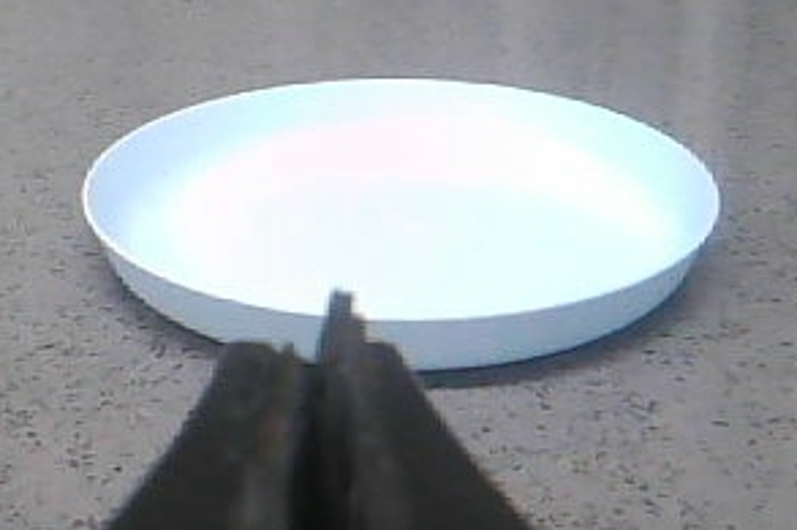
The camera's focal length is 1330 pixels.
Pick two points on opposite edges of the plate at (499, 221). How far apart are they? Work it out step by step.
Actual size ~ 17.1 cm
Edge pixels: (91, 224), (714, 224)
Size in pixels = 714 - 91 = 623 px
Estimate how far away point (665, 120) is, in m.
0.500
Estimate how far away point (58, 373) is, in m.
0.327
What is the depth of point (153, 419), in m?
0.306
